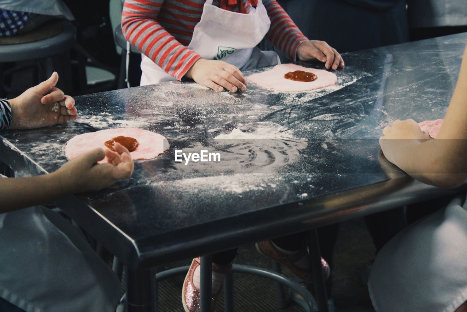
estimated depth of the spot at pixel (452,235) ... 1.23 metres.
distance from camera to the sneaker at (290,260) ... 1.62 metres.
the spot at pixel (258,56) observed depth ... 1.80 metres.
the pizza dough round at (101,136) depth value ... 1.28 metres.
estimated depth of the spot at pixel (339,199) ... 1.14 metres.
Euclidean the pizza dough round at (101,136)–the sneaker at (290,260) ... 0.54 metres.
